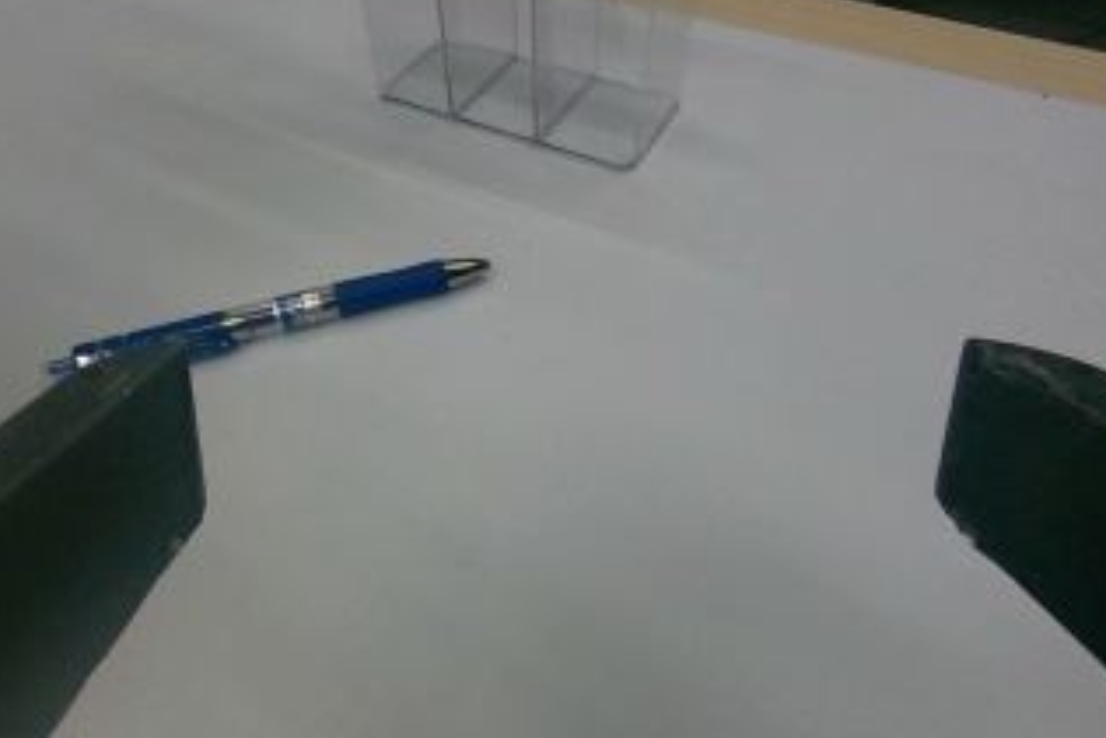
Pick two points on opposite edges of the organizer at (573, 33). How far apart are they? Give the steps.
Physical size ≈ 13.1 cm
Opposite edges: (369, 33), (684, 33)
Apparent size = 684 − 369 = 315 px
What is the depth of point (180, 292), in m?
0.276
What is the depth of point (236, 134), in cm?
33.8
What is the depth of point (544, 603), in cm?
19.6
